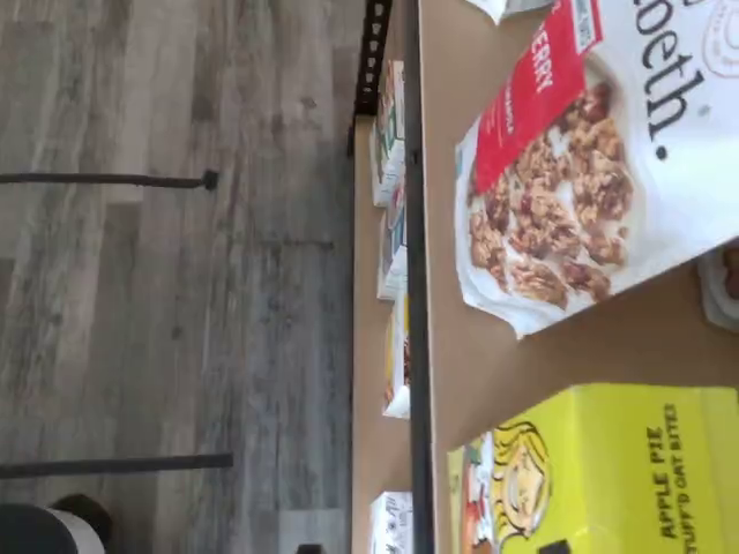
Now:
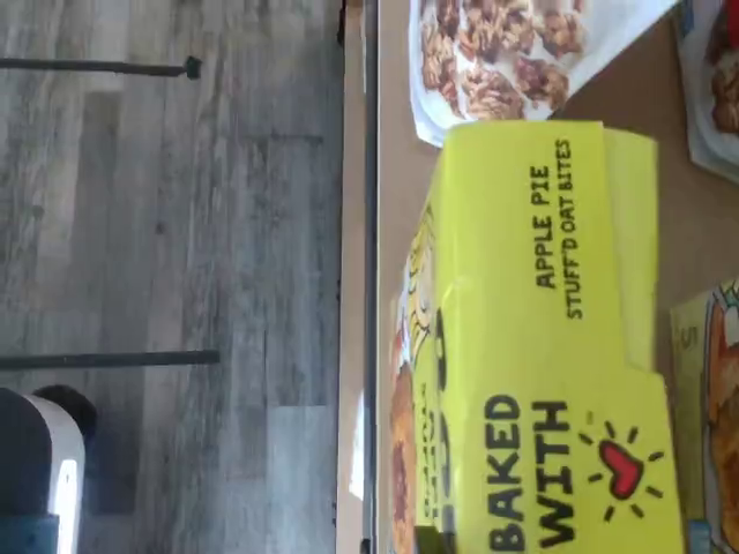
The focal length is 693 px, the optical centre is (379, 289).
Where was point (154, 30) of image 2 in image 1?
[173, 144]
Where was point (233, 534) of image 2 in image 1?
out of view
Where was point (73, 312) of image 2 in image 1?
[89, 417]
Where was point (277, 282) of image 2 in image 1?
[290, 384]
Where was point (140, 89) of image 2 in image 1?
[159, 200]
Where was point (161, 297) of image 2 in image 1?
[176, 401]
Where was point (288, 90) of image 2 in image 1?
[300, 199]
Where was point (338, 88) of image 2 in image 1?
[347, 197]
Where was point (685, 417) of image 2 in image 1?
out of view
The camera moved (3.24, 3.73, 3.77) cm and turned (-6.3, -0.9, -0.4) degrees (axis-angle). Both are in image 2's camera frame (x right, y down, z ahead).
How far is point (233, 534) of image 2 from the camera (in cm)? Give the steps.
Match in image 1: out of view, so can't triangulate
Estimated depth ~ 94.5 cm
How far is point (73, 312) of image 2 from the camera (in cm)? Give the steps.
Match in image 1: (89, 417)
Lens distortion: small
With the camera's turn undone = (89, 417) rotated by (6.3, 0.9, 0.4) degrees = (105, 337)
Parallax in x = 105 - 73 = 32 px
Pixels from centre = 105 - 379 = -274 px
Depth = (focal length * move right - pixels from centre * move ahead) / parallax = (693 * 3.24 - (-274) * 3.77) / 32 = (2245.32 - (-1032.98)) / 32 = 3278.3 / 32 = 102.4 cm
